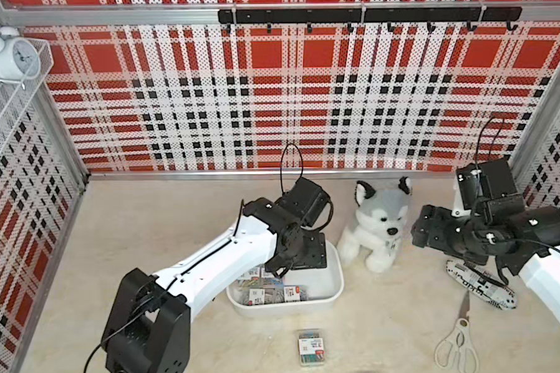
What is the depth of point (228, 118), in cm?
116.1
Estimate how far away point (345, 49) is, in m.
1.010
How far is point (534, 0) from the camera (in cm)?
91.8
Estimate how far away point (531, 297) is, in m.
0.994
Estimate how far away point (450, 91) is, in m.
1.100
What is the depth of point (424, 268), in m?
1.043
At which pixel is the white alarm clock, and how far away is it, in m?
(9, 55), 0.810 m
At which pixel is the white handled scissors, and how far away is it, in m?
(460, 345), 0.923 m
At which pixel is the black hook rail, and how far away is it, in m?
(390, 17), 0.912 m
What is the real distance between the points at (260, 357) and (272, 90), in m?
0.610
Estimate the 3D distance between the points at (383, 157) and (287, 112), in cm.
30.9
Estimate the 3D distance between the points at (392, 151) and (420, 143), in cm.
7.5
